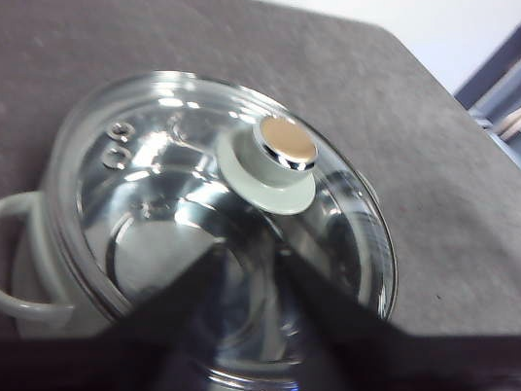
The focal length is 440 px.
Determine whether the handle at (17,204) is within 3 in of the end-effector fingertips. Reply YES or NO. NO.
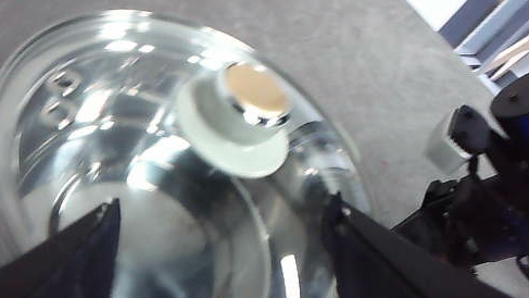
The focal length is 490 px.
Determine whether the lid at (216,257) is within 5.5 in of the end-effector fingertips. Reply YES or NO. NO.
